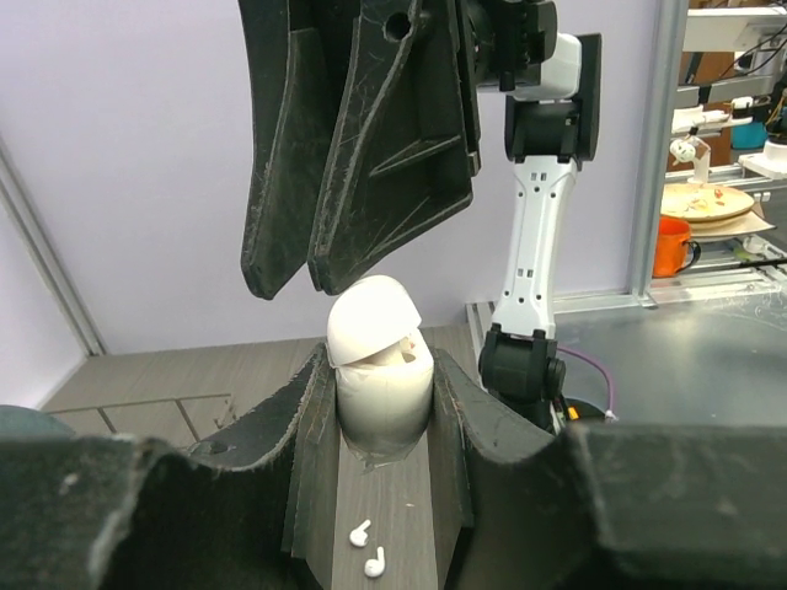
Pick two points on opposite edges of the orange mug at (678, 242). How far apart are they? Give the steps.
Actual size ≈ 9.5 cm
Edge pixels: (675, 274), (681, 220)
Apparent size = √((681 − 675)² + (274 − 220)²) = 54 px
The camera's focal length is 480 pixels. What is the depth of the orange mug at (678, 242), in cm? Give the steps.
Distance from the camera = focal length × actual size / apparent size = 480 × 9.5 / 54 = 84.4 cm
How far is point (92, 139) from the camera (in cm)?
74.5
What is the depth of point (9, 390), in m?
0.760
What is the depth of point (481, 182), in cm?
75.4
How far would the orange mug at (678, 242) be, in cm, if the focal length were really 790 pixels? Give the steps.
Distance from the camera = focal length × actual size / apparent size = 790 × 9.5 / 54 = 139.0 cm
